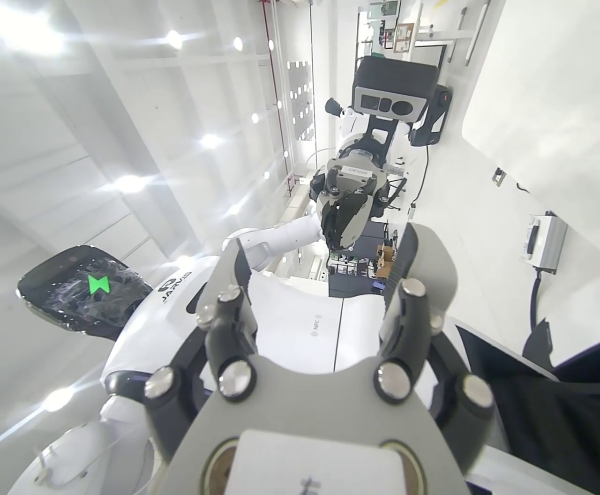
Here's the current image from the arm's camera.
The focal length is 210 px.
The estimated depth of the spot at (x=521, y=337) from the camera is 1137 mm.
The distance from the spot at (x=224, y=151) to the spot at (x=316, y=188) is 6059 mm.
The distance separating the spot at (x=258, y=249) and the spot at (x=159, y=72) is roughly 5365 mm.
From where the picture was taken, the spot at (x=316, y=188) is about 241 mm away.
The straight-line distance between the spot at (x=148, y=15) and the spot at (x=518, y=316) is 6429 mm.
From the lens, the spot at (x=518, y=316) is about 1184 mm away.
